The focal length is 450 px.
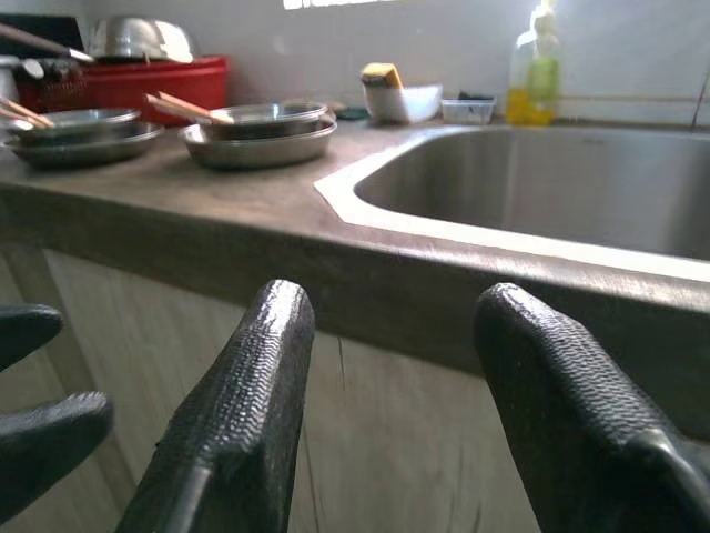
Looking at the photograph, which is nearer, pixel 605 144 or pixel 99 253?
pixel 99 253

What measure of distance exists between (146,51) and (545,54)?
650mm

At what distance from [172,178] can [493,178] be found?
1.523ft

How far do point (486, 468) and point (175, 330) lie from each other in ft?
1.101

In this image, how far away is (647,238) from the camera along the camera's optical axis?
2.120ft

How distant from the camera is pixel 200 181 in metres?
0.458

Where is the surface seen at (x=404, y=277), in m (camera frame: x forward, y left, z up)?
(0.281, -0.032, -0.010)

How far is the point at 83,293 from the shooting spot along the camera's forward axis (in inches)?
22.01

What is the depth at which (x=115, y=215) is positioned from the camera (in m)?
0.409

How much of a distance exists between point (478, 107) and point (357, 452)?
20.65 inches

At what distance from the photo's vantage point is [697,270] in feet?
0.802

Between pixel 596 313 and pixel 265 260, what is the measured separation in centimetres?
22.0

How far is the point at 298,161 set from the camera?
50.8 centimetres

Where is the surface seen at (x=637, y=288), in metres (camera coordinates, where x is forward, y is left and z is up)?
(0.228, -0.144, -0.014)

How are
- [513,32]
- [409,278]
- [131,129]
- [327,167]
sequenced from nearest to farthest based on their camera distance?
[409,278] → [327,167] → [131,129] → [513,32]

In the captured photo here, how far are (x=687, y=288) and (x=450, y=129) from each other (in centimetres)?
49.3

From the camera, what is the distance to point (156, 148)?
636 mm

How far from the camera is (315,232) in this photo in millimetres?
316

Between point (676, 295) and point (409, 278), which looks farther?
point (409, 278)

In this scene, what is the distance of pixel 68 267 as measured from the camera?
0.545m

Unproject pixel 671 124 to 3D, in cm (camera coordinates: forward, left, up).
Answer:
(64.3, -45.5, 19.5)

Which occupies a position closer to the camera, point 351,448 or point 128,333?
point 351,448

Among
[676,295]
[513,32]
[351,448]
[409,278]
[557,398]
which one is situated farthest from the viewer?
[513,32]
